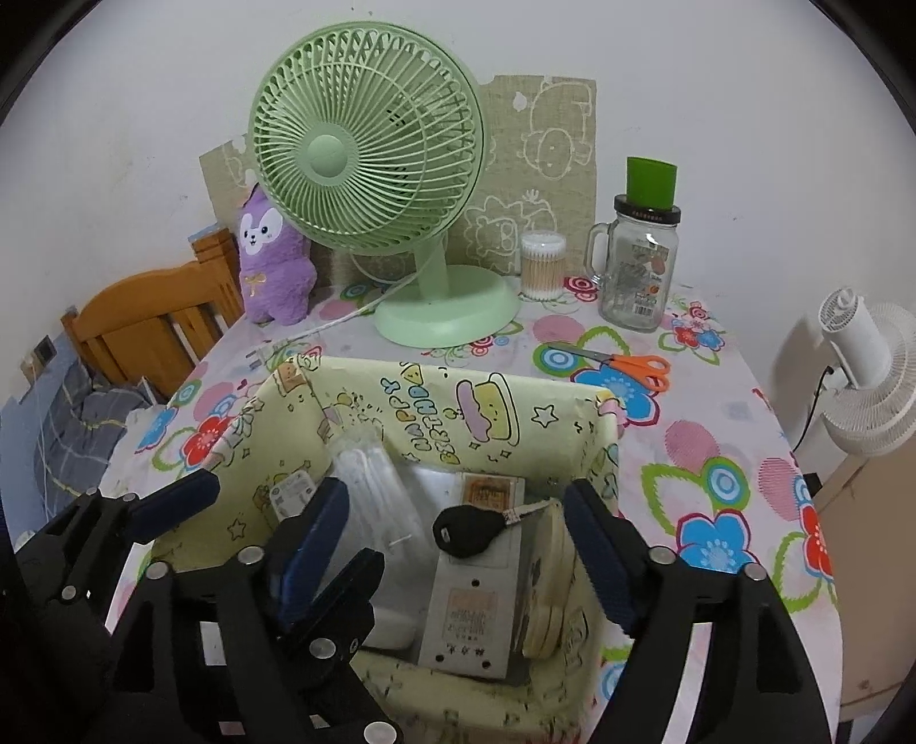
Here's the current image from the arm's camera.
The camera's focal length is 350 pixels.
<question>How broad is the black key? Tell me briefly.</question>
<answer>The breadth of the black key is about 3.4 cm.</answer>
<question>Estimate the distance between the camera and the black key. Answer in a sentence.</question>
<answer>Along the camera's viewing axis, the black key is 17.9 cm out.</answer>
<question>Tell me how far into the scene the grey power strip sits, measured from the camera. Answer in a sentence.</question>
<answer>Judging by eye, the grey power strip is 15.4 cm from the camera.</answer>
